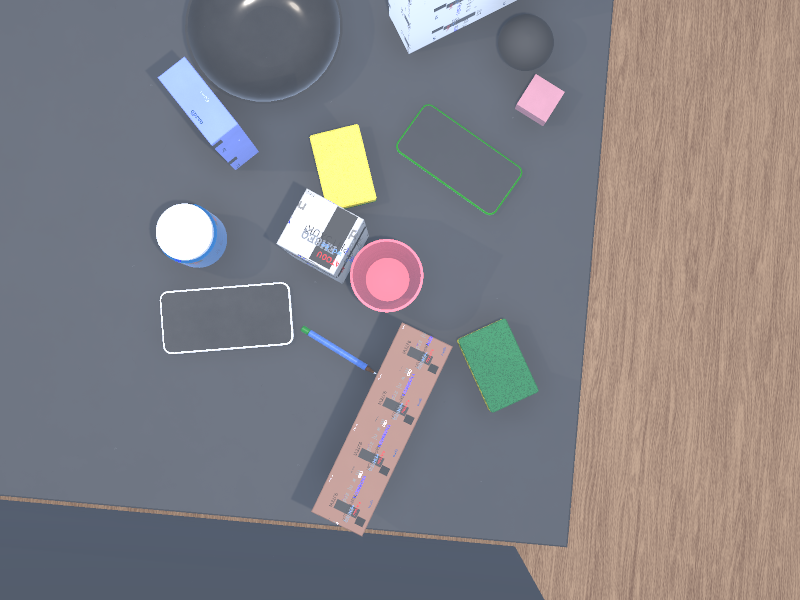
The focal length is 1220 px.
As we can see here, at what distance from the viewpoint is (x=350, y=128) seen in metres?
1.464

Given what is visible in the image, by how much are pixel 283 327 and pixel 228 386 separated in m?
0.098

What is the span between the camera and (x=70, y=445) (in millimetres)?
1477

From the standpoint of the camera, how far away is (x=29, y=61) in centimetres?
149.4

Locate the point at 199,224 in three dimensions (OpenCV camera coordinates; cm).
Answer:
(-22.6, -8.5, 137.9)

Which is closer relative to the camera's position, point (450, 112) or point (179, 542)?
point (450, 112)

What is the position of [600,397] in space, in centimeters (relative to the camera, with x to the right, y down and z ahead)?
(35.5, 17.3, 217.0)

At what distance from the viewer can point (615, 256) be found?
217.8cm

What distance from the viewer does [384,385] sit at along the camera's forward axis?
120.1 cm

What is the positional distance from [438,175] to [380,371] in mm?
361

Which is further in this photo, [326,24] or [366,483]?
[326,24]

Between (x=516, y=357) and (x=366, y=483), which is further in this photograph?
(x=516, y=357)

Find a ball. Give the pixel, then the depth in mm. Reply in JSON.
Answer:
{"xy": [525, 42], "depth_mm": 1427}

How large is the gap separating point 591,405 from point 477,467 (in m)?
0.737

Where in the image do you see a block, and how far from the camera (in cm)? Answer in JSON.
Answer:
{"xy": [539, 100], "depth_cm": 146.3}

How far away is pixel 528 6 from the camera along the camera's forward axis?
1495mm

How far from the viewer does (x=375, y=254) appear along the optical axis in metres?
1.446

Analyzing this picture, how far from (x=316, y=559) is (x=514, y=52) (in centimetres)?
84.7

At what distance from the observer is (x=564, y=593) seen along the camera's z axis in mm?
2157
